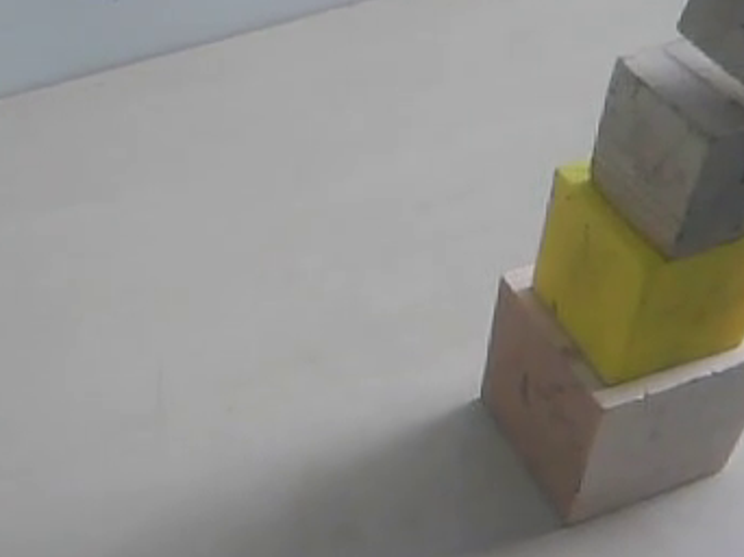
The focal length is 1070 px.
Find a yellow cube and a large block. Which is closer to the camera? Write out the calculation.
Yellow cube: pixel (640, 310), depth ~ 37.3 cm
Large block: pixel (601, 449), depth ~ 41.6 cm
Comparison: 37.3 < 41.6
Closer to the camera: yellow cube
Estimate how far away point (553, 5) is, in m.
0.715
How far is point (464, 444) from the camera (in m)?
0.485
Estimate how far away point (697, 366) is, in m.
0.408
